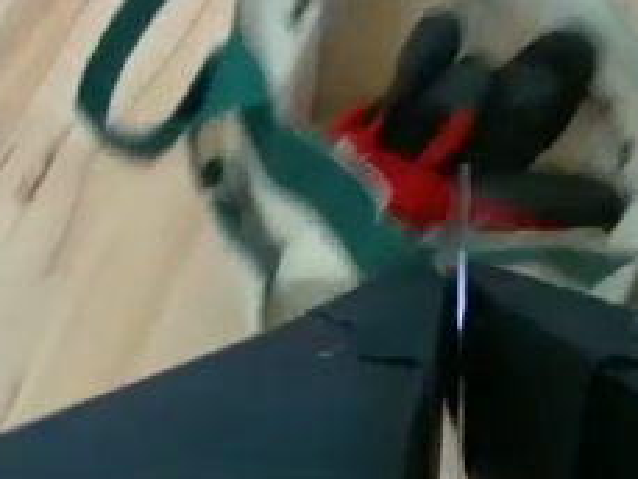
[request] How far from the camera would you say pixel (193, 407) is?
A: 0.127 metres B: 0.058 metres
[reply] B
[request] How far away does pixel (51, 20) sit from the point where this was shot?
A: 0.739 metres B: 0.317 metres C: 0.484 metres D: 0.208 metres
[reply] C
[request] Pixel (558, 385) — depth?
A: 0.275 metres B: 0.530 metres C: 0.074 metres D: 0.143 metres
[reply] C
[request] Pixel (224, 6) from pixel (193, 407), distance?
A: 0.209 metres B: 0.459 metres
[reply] B
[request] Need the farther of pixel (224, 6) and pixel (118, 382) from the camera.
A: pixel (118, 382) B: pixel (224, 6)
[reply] B
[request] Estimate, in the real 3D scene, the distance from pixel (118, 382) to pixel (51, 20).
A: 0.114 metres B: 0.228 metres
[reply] B
